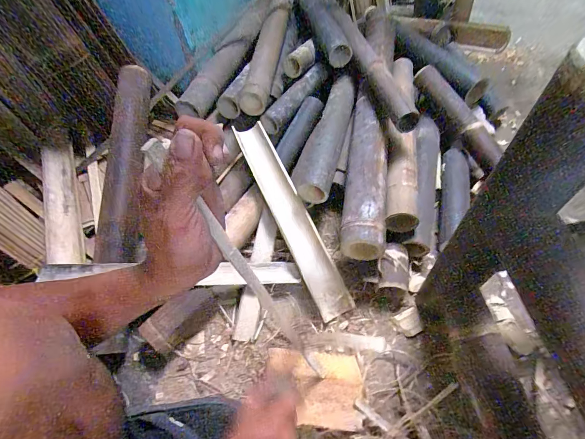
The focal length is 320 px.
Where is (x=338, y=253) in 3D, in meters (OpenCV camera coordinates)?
(0.100, 0.076, 0.704)

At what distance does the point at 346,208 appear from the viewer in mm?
630

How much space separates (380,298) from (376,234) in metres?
0.149

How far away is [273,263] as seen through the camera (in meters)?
0.684

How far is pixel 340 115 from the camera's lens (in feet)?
2.579

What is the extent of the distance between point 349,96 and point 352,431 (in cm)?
69.7

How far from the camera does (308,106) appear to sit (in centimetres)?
82.5

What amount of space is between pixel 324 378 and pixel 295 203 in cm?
34.7

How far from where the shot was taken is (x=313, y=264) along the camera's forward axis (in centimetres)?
67.9

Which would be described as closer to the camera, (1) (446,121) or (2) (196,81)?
(2) (196,81)

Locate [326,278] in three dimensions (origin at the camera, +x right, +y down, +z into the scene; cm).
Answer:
(7.0, 12.3, 66.3)

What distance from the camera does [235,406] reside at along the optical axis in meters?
0.544

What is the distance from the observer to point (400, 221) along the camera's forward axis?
2.026 ft

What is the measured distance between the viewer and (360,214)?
1.950ft

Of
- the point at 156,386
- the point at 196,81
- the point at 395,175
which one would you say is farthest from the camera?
the point at 196,81

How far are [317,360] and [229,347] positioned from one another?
0.174 meters

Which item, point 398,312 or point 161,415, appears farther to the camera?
point 398,312

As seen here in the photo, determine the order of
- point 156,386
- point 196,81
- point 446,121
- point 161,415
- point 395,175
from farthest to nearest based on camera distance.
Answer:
point 446,121, point 196,81, point 395,175, point 156,386, point 161,415

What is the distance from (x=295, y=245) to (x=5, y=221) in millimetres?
548

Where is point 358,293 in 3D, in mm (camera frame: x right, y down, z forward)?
(130, 145, 632)

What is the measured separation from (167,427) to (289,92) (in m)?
0.769

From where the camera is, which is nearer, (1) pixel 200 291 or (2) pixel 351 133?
(1) pixel 200 291

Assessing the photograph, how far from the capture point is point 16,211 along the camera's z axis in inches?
24.19
